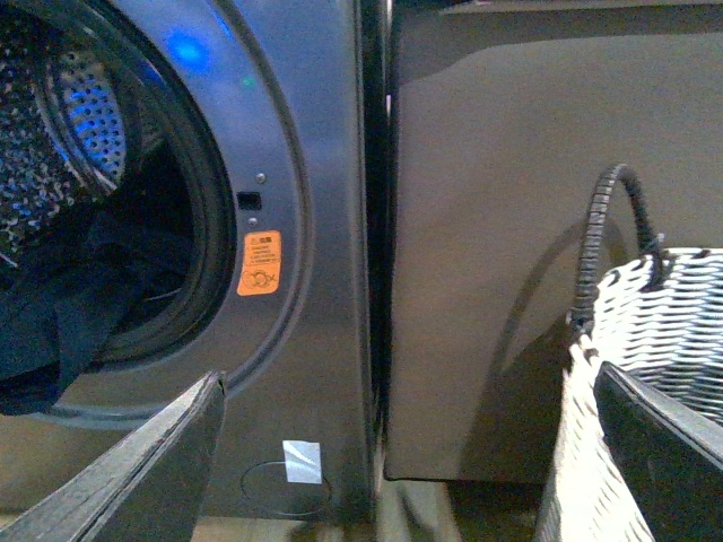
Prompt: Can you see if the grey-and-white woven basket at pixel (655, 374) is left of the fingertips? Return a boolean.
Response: false

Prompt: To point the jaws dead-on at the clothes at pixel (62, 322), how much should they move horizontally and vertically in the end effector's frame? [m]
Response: left by 0.276, then down by 0.165

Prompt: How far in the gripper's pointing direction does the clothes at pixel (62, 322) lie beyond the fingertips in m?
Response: 0.247

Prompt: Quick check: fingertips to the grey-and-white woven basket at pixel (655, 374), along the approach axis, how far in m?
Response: 0.225

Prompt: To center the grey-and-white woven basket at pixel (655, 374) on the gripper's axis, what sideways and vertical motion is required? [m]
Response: right by 0.253, then down by 0.205

